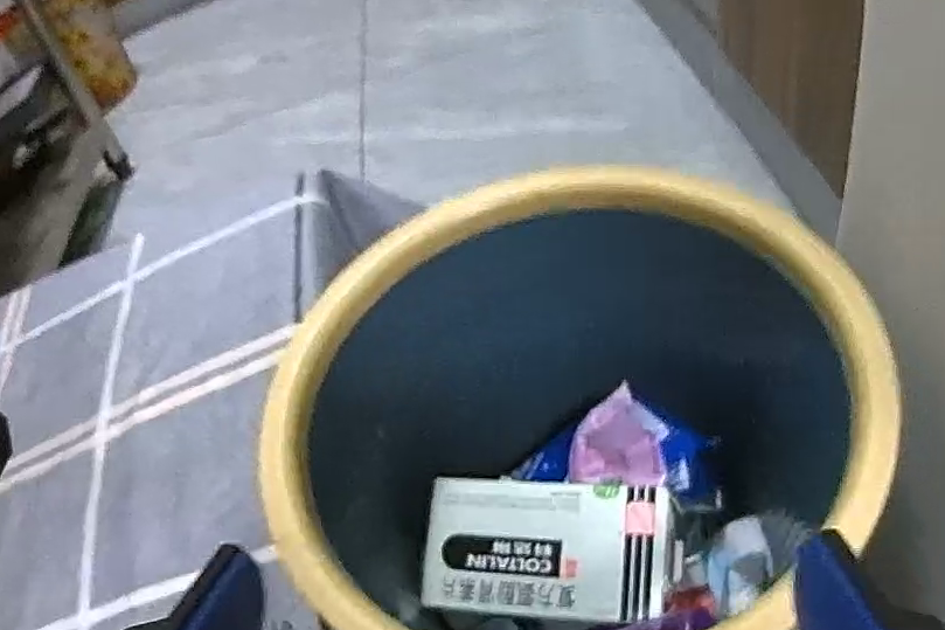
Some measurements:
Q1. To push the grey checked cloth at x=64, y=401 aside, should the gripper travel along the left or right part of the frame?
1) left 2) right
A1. 1)

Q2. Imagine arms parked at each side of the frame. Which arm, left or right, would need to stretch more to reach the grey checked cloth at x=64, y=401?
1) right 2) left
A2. 1)

